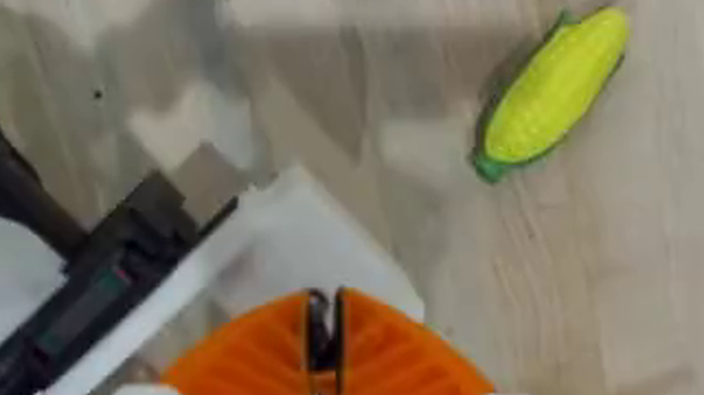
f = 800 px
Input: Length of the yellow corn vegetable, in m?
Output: Approx. 0.094 m.
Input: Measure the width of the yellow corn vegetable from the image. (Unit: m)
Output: Approx. 0.034 m.
